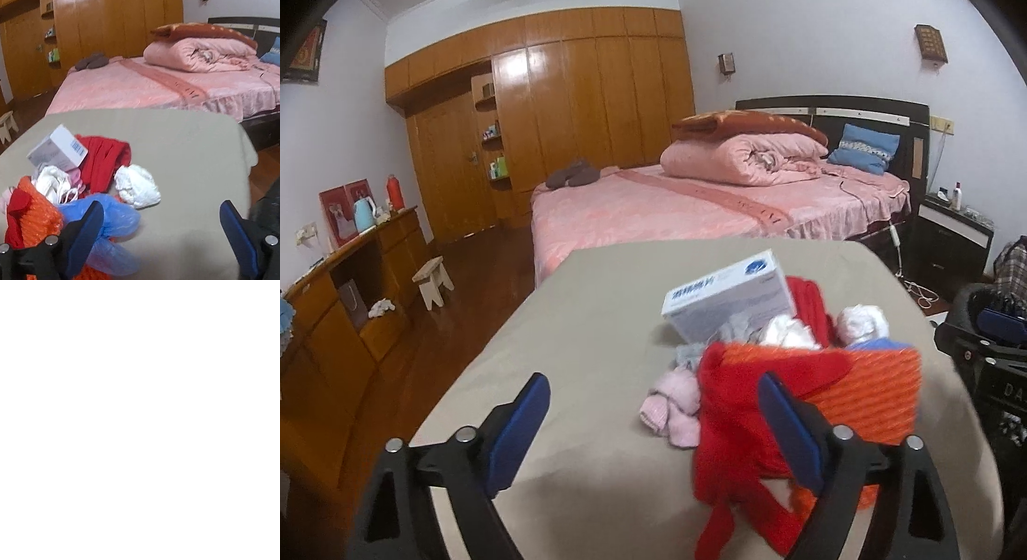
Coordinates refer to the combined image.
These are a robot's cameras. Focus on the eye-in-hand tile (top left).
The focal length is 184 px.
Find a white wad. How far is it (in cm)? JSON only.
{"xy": [136, 185], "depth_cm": 19.9}
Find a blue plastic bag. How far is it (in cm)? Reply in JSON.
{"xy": [114, 224], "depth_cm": 15.4}
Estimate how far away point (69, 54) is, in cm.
240.2
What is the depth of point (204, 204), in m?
0.220
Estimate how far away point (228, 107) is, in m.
0.829
